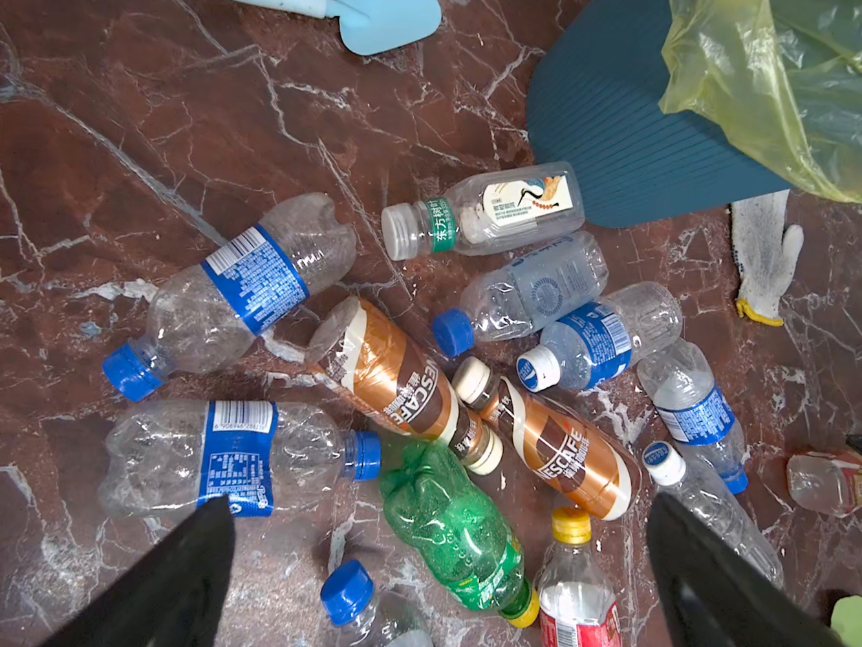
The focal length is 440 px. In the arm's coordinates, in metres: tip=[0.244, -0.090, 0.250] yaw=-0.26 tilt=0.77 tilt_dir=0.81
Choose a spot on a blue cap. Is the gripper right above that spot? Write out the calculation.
Blue cap: pixel (348, 587)
Spot straight below the gripper: (295, 421)
Error right in the image ≈ 0.034 m
Error up in the image ≈ -0.092 m
Image right, in the arm's axes = (cos(yaw), sin(yaw)) = (cos(-0.26), sin(-0.26)) = (0.966, -0.257)
Image up, in the arm's axes = (-sin(yaw), cos(yaw)) = (0.257, 0.966)
Move = error right · image right + error up · image up = 0.034 · (0.966, -0.257) + (-0.092) · (0.257, 0.966) = (0.009, -0.098) m
Goal = tip + move = (0.244, -0.090) + (0.009, -0.098) = (0.253, -0.188) m
Distance to move = √(0.009² + (-0.098)²) = 0.098 m
Lined up (within 0.02 m)? 0.098 ≥ 0.02, so no
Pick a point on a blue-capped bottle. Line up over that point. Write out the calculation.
Blue-capped bottle: pixel (224, 299)
Spot straight below the gripper: (295, 421)
Error right in the image ≈ -0.048 m
Error up in the image ≈ 0.070 m
Image right, in the arm's axes = (cos(yaw), sin(yaw)) = (cos(-0.26), sin(-0.26)) = (0.966, -0.257)
Image up, in the arm's axes = (-sin(yaw), cos(yaw)) = (0.257, 0.966)
Move = error right · image right + error up · image up = -0.048 · (0.966, -0.257) + 0.070 · (0.257, 0.966) = (-0.028, 0.080) m
Goal = tip + move = (0.244, -0.090) + (-0.028, 0.080) = (0.216, -0.010) m
Distance to move = √((-0.028)² + 0.080²) = 0.085 m
Lined up to begin with (within 0.02 m)? 0.085 ≥ 0.02, so no
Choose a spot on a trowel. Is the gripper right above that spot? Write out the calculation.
Trowel: pixel (387, 13)
Spot straight below the gripper: (295, 421)
Error right in the image ≈ 0.059 m
Error up in the image ≈ 0.311 m
Image right, in the arm's axes = (cos(yaw), sin(yaw)) = (cos(-0.26), sin(-0.26)) = (0.966, -0.257)
Image up, in the arm's axes = (-sin(yaw), cos(yaw)) = (0.257, 0.966)
Move = error right · image right + error up · image up = 0.059 · (0.966, -0.257) + 0.311 · (0.257, 0.966) = (0.137, 0.285) m
Goal = tip + move = (0.244, -0.090) + (0.137, 0.285) = (0.381, 0.195) m
Distance to move = √(0.137² + 0.285²) = 0.316 m
Lined up (within 0.02 m)? 0.316 ≥ 0.02, so no
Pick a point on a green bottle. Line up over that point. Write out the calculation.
Green bottle: pixel (443, 517)
Spot straight below the gripper: (295, 421)
Error right in the image ≈ 0.091 m
Error up in the image ≈ -0.058 m
Image right, in the arm's axes = (cos(yaw), sin(yaw)) = (cos(-0.26), sin(-0.26)) = (0.966, -0.257)
Image up, in the arm's axes = (-sin(yaw), cos(yaw)) = (0.257, 0.966)
Move = error right · image right + error up · image up = 0.091 · (0.966, -0.257) + (-0.058) · (0.257, 0.966) = (0.073, -0.079) m
Goal = tip + move = (0.244, -0.090) + (0.073, -0.079) = (0.317, -0.169) m
Distance to move = √(0.073² + (-0.079)²) = 0.108 m
Lined up to begin with (within 0.02 m)? 0.108 ≥ 0.02, so no
